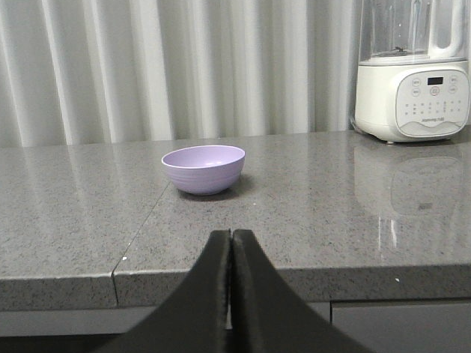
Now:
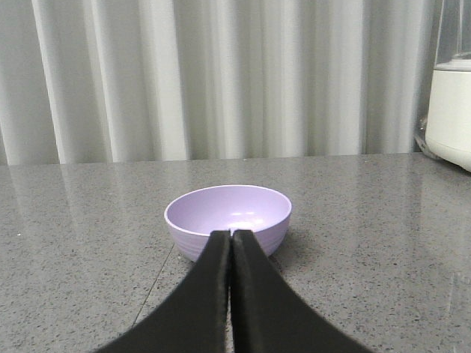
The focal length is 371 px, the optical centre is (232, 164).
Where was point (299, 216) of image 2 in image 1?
[255, 169]
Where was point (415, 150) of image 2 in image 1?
[349, 128]
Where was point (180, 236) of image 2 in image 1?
[174, 171]
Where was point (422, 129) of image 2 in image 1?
[353, 111]
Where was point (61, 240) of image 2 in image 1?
[85, 187]
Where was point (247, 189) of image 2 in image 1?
[217, 148]
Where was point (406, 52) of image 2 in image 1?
[341, 52]
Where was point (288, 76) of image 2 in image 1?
[252, 71]
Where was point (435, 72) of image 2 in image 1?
[359, 67]
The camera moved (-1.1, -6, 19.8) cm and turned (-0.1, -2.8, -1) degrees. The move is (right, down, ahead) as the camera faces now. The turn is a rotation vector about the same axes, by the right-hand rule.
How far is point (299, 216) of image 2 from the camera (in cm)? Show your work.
Match in image 1: (255, 169)
Lens distortion: small
Corrected for the turn = (255, 169) rotated by (0.1, 2.8, 1) degrees = (273, 169)
Parallax in y = 169 − 216 = -47 px
Pixels from centre = 169 − 164 = 5 px
Depth = (focal length × move down − pixels from centre × move ahead) / parallax = (371 × (-6) − 5 × 19.8) / (-47) = (-2226 − 99) / (-47) = -2325 / (-47) = 49.5 cm
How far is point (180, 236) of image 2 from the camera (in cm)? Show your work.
Match in image 1: (174, 171)
Lens distortion: small
Corrected for the turn = (174, 171) rotated by (0.1, 2.8, 1) degrees = (192, 169)
Parallax in y = 169 − 236 = -67 px
Pixels from centre = 169 − 164 = 5 px
Depth = (focal length × move down − pixels from centre × move ahead) / parallax = (371 × (-6) − 5 × 19.8) / (-67) = (-2226 − 99) / (-67) = -2325 / (-67) = 34.7 cm
